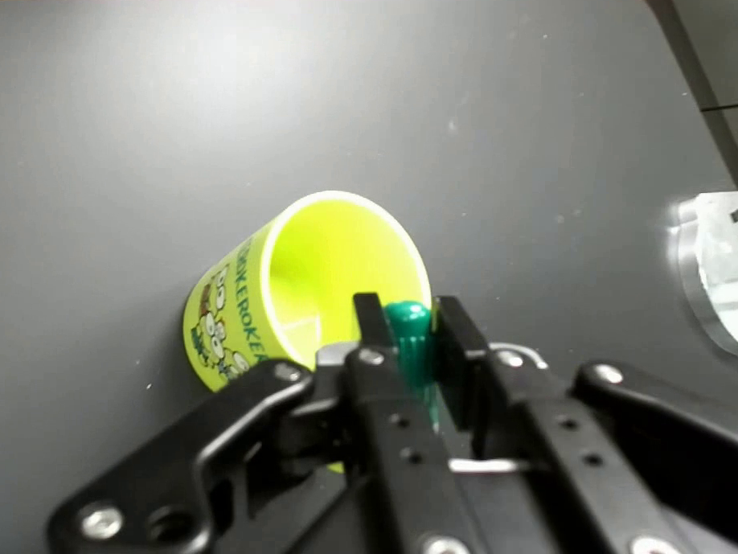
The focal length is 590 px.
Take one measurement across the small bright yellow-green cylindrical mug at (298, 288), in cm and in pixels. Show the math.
True size ≈ 12.1 cm
Opposite edges: (187, 350), (404, 230)
Size in the image = √((404 − 187)² + (350 − 230)²) = 248 px
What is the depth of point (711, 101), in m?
2.343
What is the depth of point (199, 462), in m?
0.094
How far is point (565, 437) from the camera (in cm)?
9.4
